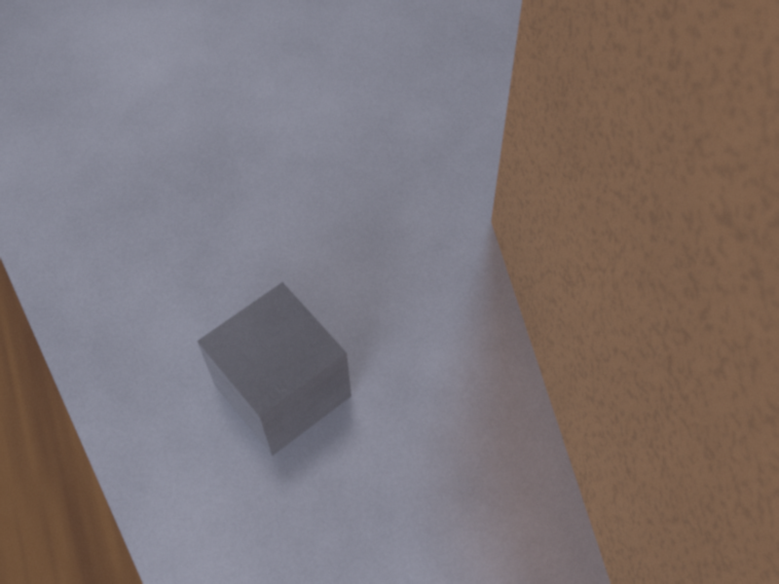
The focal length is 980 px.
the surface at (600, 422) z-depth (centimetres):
20.5
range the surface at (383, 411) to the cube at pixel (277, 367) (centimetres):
3.4
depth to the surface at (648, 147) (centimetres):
15.0
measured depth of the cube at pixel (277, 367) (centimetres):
22.2
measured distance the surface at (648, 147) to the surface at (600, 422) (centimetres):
7.4
